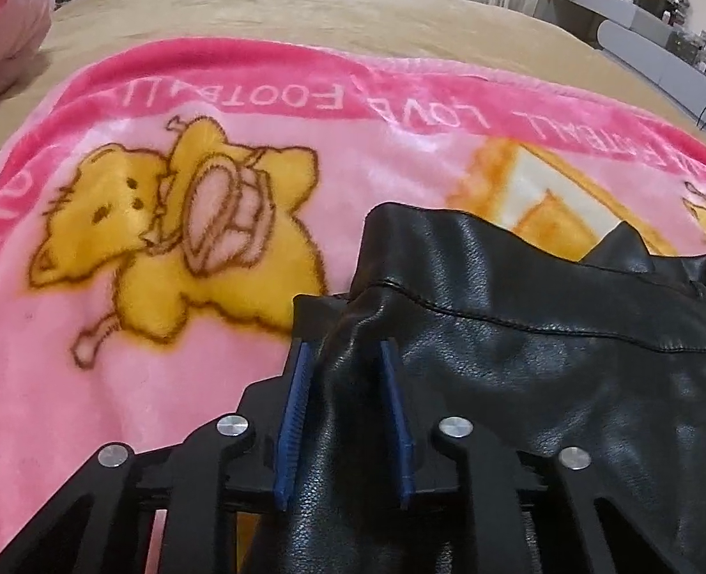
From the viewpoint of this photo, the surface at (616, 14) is 134.1 cm away.
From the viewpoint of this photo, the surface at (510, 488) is 6.1 cm away.
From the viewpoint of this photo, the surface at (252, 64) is 36.7 cm away.
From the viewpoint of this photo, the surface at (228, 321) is 17.6 cm away.
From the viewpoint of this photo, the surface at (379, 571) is 8.3 cm away.
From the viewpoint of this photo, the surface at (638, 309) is 17.3 cm away.
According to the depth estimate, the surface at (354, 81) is 37.0 cm from the camera.
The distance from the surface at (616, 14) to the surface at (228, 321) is 234.7 cm.
